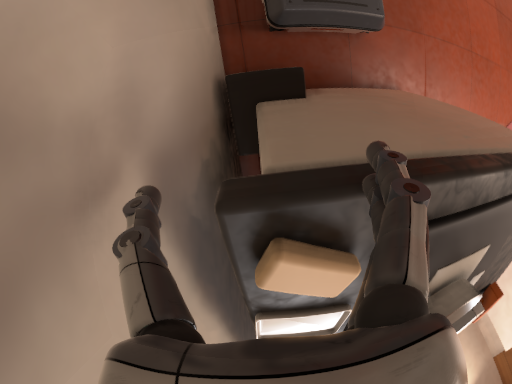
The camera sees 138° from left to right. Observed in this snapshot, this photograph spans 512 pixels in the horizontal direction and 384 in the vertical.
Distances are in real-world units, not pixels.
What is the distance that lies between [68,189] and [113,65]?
12.3 cm

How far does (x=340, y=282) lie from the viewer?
0.553ft

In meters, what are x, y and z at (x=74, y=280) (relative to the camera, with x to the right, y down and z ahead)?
(-0.114, 0.055, 0.091)

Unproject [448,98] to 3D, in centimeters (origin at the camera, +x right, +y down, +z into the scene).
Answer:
(119.5, -58.1, 84.5)

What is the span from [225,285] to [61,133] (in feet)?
1.50

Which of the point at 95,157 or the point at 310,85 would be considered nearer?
the point at 95,157

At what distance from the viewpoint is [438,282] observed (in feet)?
0.72

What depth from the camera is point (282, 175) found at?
18.2 centimetres

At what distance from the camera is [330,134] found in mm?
265

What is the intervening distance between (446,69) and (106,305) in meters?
1.62

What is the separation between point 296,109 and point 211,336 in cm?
48.4

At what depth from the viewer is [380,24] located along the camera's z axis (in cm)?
53.9

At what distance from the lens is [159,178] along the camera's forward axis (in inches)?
9.22

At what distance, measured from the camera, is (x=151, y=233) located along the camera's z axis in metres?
0.08

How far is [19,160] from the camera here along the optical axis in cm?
6.1

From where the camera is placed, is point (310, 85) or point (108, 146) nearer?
point (108, 146)

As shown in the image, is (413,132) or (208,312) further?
(208,312)

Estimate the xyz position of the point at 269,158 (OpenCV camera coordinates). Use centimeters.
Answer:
(1.4, -3.5, 22.1)

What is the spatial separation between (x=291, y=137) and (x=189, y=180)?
177 mm

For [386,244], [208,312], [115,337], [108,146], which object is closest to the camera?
[386,244]

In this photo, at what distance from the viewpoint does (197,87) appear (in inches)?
16.55

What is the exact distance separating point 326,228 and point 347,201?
2.9 cm

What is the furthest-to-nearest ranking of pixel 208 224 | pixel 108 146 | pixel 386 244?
pixel 208 224, pixel 108 146, pixel 386 244
